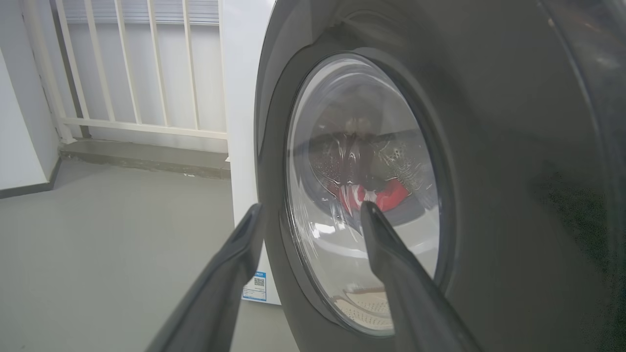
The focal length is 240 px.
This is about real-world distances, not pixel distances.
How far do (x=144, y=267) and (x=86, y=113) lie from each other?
103.9 cm

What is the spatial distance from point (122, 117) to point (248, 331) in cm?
126.7

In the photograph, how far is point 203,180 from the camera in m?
1.25

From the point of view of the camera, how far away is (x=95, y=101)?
1179mm

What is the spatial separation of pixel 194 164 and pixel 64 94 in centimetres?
76.6

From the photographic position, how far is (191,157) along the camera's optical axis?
1235 mm

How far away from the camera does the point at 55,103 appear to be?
3.664 feet

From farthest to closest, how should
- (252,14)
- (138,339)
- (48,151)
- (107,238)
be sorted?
(48,151) > (107,238) > (138,339) > (252,14)

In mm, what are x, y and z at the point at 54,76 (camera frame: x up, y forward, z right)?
(549, 1094, -1279)

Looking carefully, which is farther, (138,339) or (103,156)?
(103,156)

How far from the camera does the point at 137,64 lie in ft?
3.63

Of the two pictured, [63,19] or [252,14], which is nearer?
[252,14]

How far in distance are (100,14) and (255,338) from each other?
4.968 ft

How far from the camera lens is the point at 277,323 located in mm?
619

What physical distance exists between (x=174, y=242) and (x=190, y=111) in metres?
0.69

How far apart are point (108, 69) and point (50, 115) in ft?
1.26

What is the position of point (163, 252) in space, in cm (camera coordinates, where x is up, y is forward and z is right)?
(-21.2, 76.7, -48.9)

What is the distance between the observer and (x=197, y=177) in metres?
1.25

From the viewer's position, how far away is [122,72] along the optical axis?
111.9cm

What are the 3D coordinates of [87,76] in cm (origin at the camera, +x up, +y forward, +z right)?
(55.9, 113.2, -113.0)

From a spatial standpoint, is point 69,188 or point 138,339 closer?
point 138,339

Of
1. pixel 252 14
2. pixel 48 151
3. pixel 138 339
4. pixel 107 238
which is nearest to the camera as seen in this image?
pixel 252 14

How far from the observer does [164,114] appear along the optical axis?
1176mm
